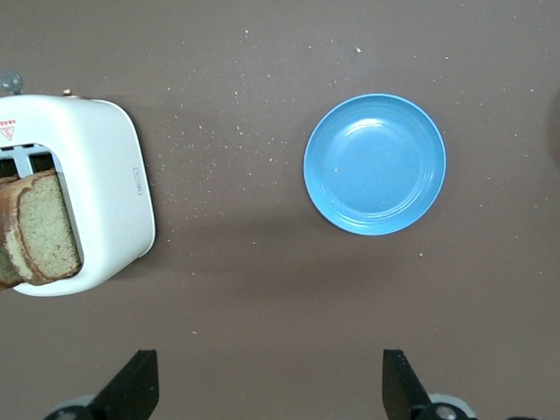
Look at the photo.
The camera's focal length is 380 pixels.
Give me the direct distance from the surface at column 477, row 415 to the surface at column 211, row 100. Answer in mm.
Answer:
Estimated: 669 mm.
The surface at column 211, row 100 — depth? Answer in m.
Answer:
Its depth is about 0.545 m.
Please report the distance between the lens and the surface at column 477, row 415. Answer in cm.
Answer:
I'd say 62.5 cm.
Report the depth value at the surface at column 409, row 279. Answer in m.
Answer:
0.583 m from the camera.
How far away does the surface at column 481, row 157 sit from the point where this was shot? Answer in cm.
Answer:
54.1 cm, roughly.
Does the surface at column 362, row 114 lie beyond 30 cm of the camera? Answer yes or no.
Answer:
yes
